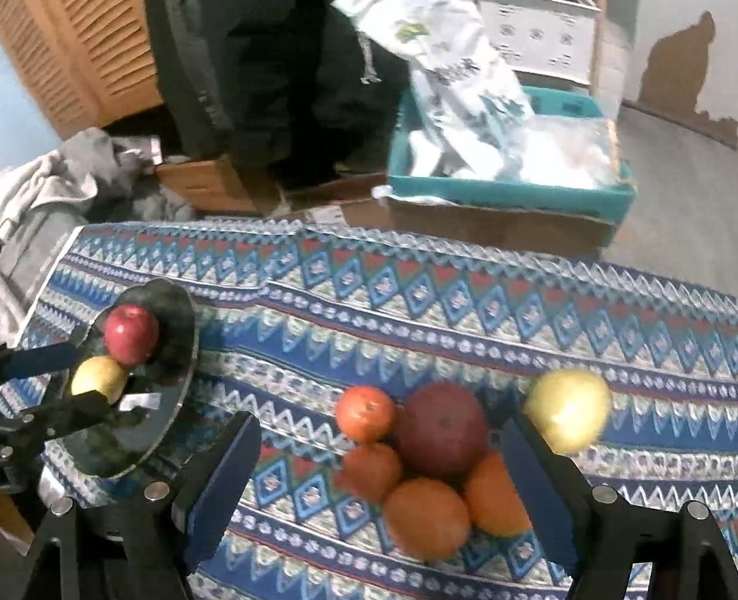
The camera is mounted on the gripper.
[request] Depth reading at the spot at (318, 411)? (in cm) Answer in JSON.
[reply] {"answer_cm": 30.6}
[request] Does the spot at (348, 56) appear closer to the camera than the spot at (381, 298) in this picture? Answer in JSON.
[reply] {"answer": false}
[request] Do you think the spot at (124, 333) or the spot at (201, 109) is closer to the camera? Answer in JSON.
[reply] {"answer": "spot at (124, 333)"}
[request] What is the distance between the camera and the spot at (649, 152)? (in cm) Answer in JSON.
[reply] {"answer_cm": 93.5}
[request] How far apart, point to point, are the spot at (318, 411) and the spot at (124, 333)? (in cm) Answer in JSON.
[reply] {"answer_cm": 24.4}
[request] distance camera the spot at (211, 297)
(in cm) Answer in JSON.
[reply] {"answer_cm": 41.3}
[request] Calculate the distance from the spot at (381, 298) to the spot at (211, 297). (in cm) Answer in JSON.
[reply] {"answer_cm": 21.1}
